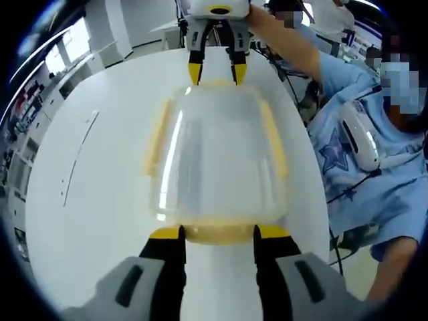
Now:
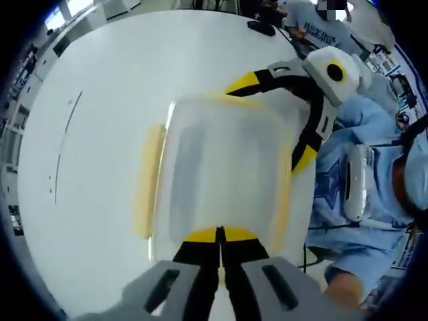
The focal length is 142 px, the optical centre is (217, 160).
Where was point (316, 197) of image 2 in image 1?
[328, 169]
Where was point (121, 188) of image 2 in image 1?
[133, 177]
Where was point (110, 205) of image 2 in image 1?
[121, 195]
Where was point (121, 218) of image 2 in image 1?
[130, 205]
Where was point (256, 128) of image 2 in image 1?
[248, 114]
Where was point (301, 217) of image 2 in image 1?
[316, 181]
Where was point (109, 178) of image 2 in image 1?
[123, 170]
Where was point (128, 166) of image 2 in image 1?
[141, 157]
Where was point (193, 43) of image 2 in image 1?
[187, 70]
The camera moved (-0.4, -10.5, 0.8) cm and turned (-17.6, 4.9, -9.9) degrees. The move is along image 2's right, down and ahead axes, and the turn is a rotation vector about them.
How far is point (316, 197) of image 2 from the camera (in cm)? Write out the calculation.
In image 1: (328, 169)
Lens distortion: too large to triangulate
Depth by eye ≈ 26.3 cm
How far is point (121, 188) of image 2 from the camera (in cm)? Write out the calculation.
In image 1: (133, 177)
Lens distortion: too large to triangulate
Depth by eye ≈ 18.4 cm
